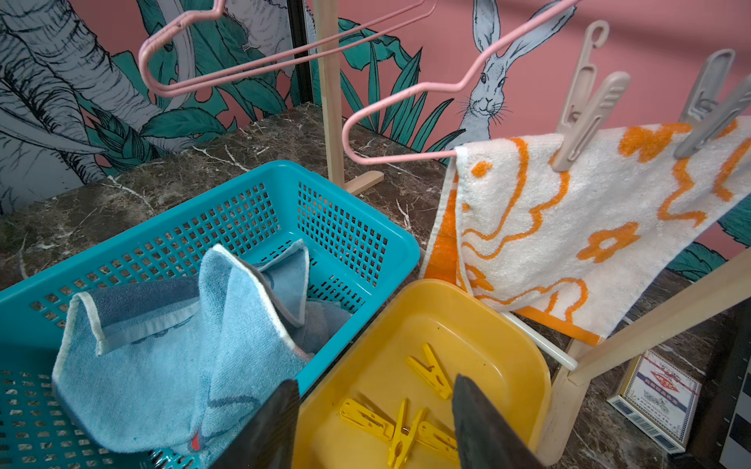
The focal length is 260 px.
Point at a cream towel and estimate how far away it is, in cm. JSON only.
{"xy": [556, 246], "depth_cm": 23.3}
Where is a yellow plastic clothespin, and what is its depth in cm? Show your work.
Pixel: (353, 411)
Edges: (342, 406), (393, 435)
Apparent size = sqrt((393 - 342)^2 + (435 - 406)^2) = 59 px
Physical size ≈ 5.5 cm
Depth = focal length * physical size / apparent size = 260 * 5.5 / 59 = 24.2 cm
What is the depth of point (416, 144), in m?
0.672
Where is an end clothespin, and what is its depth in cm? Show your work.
Pixel: (585, 114)
Edges: (568, 92), (614, 106)
Apparent size = sqrt((614 - 568)^2 + (106 - 92)^2) = 48 px
Physical size ≈ 2.9 cm
Depth = focal length * physical size / apparent size = 260 * 2.9 / 48 = 15.7 cm
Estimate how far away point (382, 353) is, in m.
0.311
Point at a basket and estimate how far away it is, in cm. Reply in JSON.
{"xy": [280, 204], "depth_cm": 40.7}
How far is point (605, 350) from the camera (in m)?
0.262
